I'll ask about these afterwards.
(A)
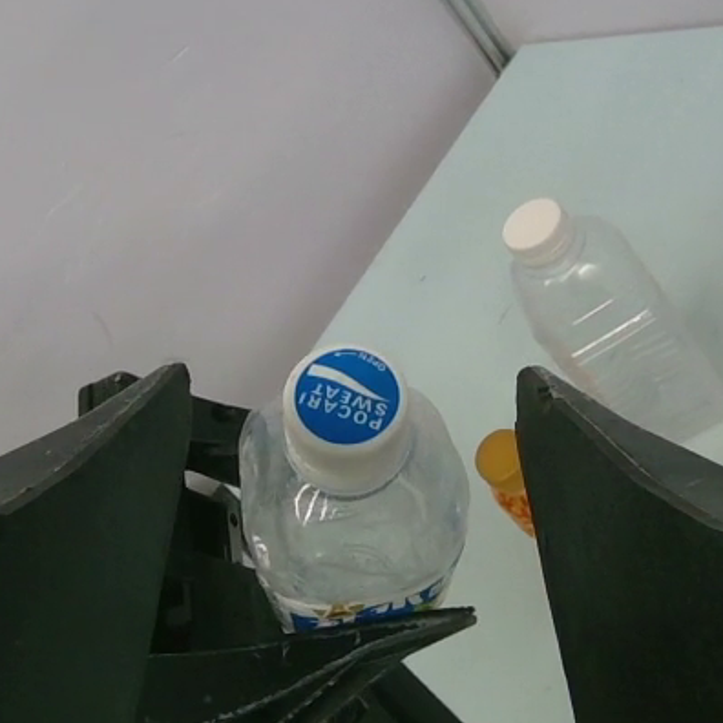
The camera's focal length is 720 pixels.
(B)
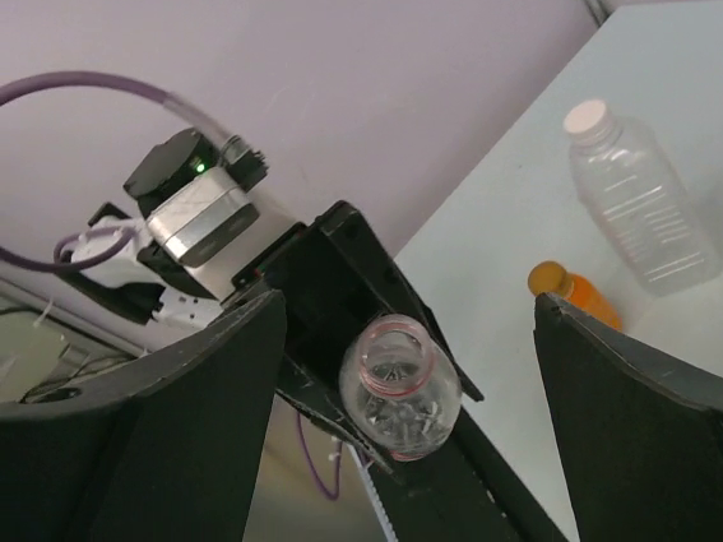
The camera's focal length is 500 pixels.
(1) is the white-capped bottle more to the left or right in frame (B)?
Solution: right
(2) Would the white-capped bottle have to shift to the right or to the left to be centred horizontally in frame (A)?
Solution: left
